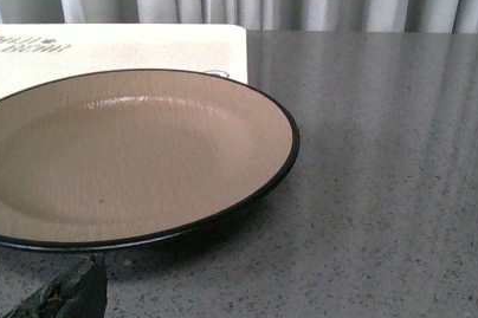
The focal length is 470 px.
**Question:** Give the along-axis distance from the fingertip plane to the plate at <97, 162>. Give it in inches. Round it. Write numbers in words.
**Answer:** Eight inches

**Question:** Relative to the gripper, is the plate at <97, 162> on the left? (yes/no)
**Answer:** Yes

